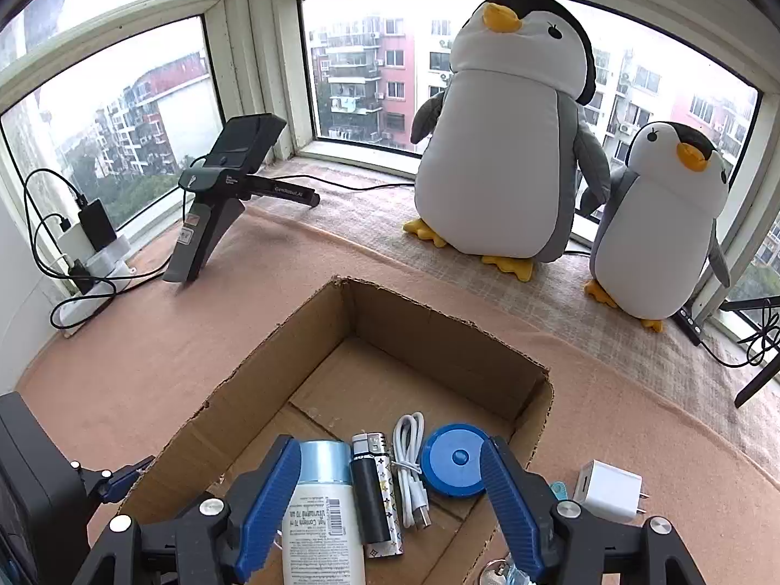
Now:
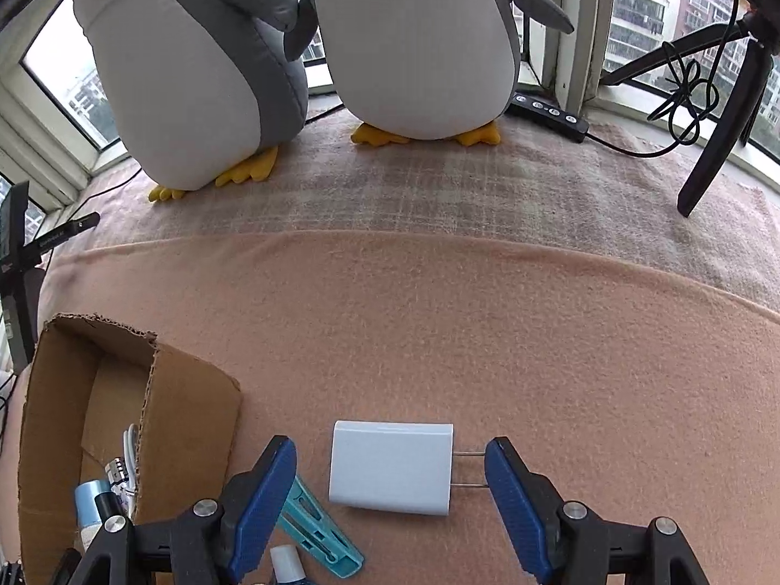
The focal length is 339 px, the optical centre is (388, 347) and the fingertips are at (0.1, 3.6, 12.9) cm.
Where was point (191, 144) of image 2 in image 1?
[491, 223]
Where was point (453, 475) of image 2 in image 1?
[639, 504]
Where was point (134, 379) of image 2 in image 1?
[392, 372]
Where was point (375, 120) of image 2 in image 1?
[606, 285]
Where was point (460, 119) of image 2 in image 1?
[652, 310]
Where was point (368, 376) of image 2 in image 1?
[592, 443]
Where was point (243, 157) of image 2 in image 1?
[514, 256]
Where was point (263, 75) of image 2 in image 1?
[569, 217]
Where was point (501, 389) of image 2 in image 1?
[647, 470]
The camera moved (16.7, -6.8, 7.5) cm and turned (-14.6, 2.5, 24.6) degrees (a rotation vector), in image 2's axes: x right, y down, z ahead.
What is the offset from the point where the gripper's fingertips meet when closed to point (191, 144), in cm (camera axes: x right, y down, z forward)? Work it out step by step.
In image 1: (491, 223)
Lens distortion: too large to triangulate
Estimated depth ≈ 19.0 cm
Right of the camera ≈ -15.0 cm
Down from the camera ≈ -15.4 cm
From the fingertips = (right, down, depth) − fingertips = (-15.0, -15.4, 19.0) − (0.1, 3.6, 12.9) = (-15.1, -19.0, 6.1) cm
Between the fingers? no
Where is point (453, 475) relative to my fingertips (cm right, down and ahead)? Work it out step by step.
In image 1: (639, 504)
Lens distortion: too large to triangulate
Estimated depth ≈ 13.7 cm
Right of the camera ≈ 2.8 cm
Down from the camera ≈ 5.5 cm
From the fingertips = (right, down, depth) − fingertips = (2.8, 5.5, 13.7) − (0.1, 3.6, 12.9) = (2.7, 1.9, 0.8) cm
Between the fingers? no
